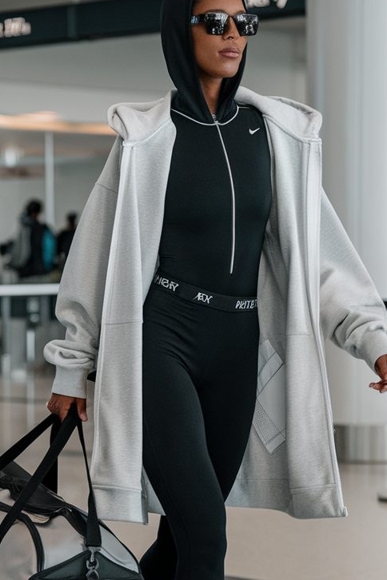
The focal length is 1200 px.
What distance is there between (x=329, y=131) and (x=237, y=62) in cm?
505

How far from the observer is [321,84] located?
753cm

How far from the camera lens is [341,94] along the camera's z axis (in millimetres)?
7435

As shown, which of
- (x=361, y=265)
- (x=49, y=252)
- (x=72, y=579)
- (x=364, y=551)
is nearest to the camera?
(x=72, y=579)

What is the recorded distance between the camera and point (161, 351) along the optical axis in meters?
2.44

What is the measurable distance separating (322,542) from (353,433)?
2361mm

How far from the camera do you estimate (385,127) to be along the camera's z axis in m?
7.38

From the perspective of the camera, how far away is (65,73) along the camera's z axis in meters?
16.9

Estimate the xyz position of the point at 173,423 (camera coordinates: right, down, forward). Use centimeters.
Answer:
(-4, 27, 241)

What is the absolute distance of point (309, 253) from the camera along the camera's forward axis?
2.58 metres

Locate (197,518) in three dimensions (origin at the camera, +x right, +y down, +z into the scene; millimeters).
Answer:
(7, 457, 2378)

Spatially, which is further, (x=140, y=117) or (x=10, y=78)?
(x=10, y=78)

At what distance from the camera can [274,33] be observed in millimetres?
16728

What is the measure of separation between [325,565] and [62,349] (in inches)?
94.5

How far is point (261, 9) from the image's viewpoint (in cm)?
811

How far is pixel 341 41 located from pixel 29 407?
437cm

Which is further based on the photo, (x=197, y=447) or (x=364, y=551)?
(x=364, y=551)

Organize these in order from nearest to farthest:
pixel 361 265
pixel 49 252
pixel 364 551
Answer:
pixel 361 265, pixel 364 551, pixel 49 252

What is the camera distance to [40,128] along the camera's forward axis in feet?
57.4

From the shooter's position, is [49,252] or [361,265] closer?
[361,265]

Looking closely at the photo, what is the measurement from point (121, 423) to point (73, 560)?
0.30m

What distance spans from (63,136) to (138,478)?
16.1 meters

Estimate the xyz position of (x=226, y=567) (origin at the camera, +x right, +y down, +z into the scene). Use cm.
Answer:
(13, 107, 454)
